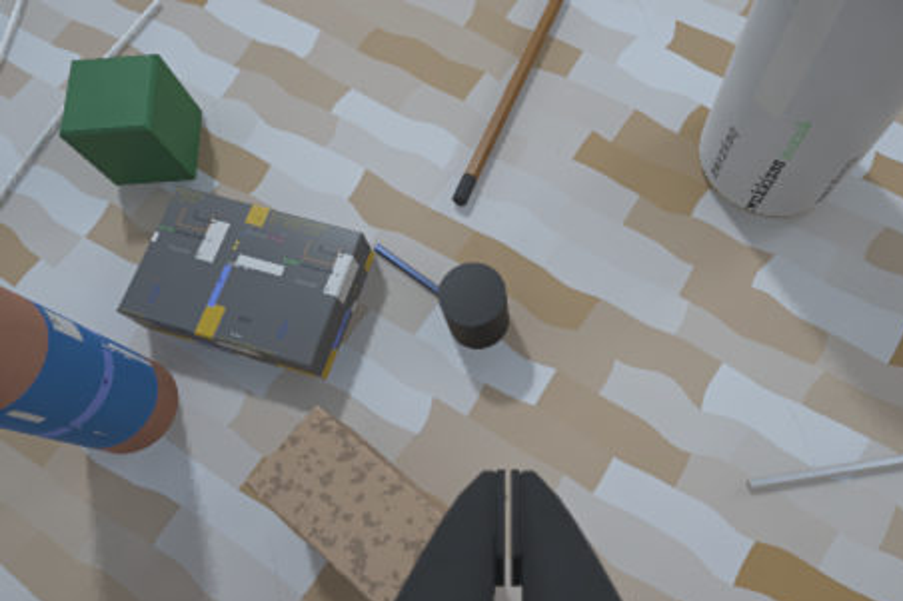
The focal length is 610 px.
**In which direction and by how much should the end effector translate sideways to align with the surface at (546, 168)?**
1.8 cm right

**Estimate how far the driver bit located at (406, 268) sits to the left or right of the gripper tips.**
4.5 cm left

**Relative to the gripper, where exactly is the box located at (348, 504): left/right, above/below, ahead/behind?**
5.4 cm left, then 4.8 cm down, then 4.7 cm forward

**In which lateral direction, left or right, does the surface at (22, 440) sit relative to the gripper?**
Left

**Tell the distance of the fingers tips to the bottle.**
Approximately 16.2 cm

**Side of the can with respect to the end effector: left or right?**
Right

**what is distance of the driver bit located at (832, 470) to the camera**
Approximately 24.2 cm

